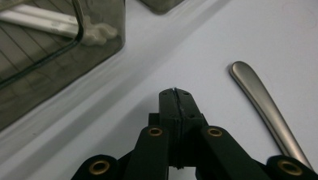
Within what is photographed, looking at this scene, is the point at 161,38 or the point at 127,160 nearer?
the point at 127,160

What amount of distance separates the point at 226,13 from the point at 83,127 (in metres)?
0.165

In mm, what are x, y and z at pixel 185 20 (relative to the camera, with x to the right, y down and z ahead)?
(24, -64, 162)

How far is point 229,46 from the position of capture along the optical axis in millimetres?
156

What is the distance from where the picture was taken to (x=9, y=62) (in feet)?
0.387

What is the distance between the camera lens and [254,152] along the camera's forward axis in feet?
0.382

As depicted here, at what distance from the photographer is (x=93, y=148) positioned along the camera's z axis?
104mm

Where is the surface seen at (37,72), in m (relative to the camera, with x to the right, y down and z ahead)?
(-0.063, -0.009, 0.091)

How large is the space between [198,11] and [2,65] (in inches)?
6.44

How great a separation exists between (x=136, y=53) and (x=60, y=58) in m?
0.057

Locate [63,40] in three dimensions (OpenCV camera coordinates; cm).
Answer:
(-7.0, -3.6, 12.9)

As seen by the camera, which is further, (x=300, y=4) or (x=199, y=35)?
(x=300, y=4)

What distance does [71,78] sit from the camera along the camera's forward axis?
0.380 ft

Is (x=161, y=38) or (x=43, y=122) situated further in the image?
(x=161, y=38)

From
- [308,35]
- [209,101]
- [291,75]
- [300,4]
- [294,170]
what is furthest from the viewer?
[300,4]

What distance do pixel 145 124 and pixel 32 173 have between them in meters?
0.068

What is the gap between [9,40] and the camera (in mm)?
125

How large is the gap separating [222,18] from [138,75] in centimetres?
10.4

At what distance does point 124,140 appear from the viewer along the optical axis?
0.356 feet

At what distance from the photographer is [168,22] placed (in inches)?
6.21

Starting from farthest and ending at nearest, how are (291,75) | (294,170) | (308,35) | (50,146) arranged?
(308,35)
(291,75)
(50,146)
(294,170)

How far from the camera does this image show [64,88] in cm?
11.8

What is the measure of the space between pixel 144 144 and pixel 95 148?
5.3 centimetres
